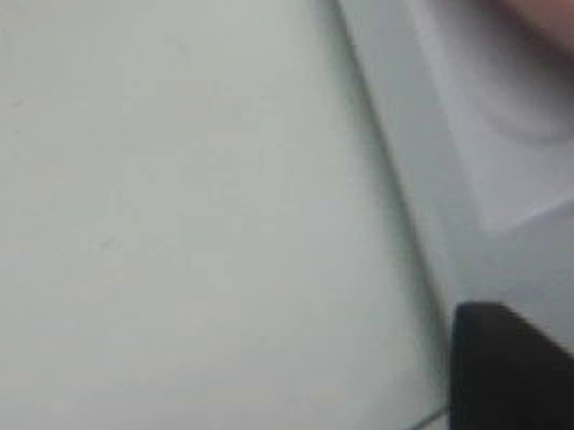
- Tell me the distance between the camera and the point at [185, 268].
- 29.8 centimetres
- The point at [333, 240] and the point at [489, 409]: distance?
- 21.2 centimetres
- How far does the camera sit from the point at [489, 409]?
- 11.1 centimetres
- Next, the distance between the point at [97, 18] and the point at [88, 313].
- 8.2 centimetres
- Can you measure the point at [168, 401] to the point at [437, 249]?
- 8.4 centimetres
